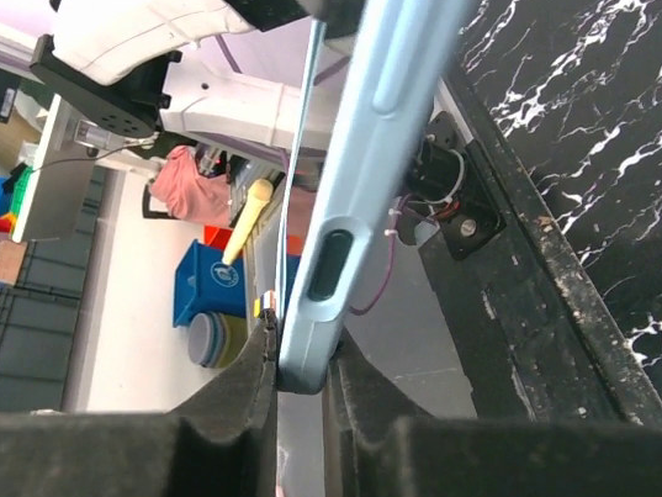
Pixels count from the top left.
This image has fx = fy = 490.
### What's the z-distance of the surface at (105, 260) from the camera? (in centimeters) Return JSON.
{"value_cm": 250.3}

### How far is the surface at (310, 401) away from the surface at (536, 12)? (in centimeters) Return JSON.
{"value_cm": 57.3}

### Which is farther out, the surface at (221, 172) or the surface at (554, 175)? Return JSON.
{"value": "surface at (221, 172)"}

### depth check: the surface at (650, 215) vs the surface at (201, 345), which is farther
Return JSON.
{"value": "surface at (201, 345)"}

### I'm trying to figure out if the surface at (310, 401) or the surface at (536, 12) is closer to the camera. Which? Return JSON.
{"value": "surface at (536, 12)"}

